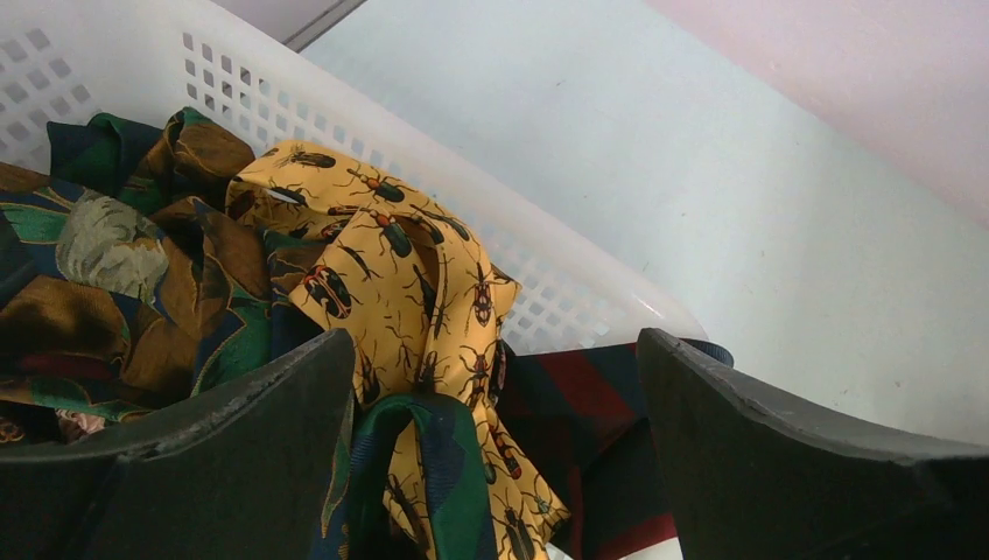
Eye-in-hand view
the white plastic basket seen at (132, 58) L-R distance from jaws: Left 17.1 centimeters.
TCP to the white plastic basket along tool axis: 15.1 centimeters.
